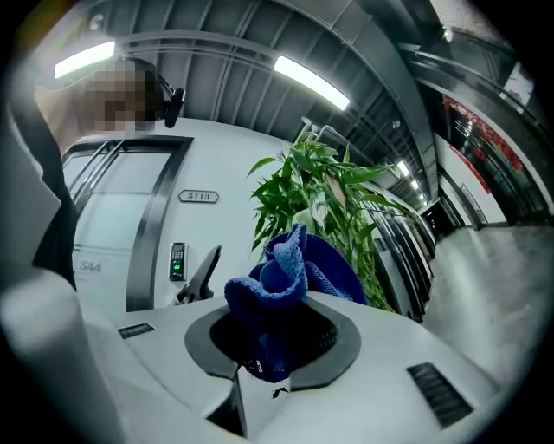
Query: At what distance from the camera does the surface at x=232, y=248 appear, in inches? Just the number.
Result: 27.3
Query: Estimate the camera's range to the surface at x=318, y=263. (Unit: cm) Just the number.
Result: 11.3
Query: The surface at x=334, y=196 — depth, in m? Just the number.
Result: 0.356
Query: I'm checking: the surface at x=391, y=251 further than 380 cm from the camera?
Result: nope
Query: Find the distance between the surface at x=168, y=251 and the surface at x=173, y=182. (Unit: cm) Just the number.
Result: 48.9
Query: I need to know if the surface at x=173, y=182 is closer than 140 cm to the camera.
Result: yep
